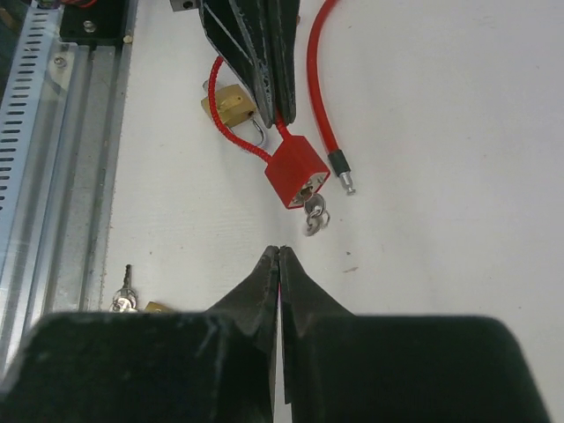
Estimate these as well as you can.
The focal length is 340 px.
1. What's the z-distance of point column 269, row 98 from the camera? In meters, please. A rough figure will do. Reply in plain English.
Around 0.20 meters.
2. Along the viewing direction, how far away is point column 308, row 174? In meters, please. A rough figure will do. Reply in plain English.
That's 0.19 meters.
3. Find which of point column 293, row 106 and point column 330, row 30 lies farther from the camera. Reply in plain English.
Looks like point column 330, row 30.
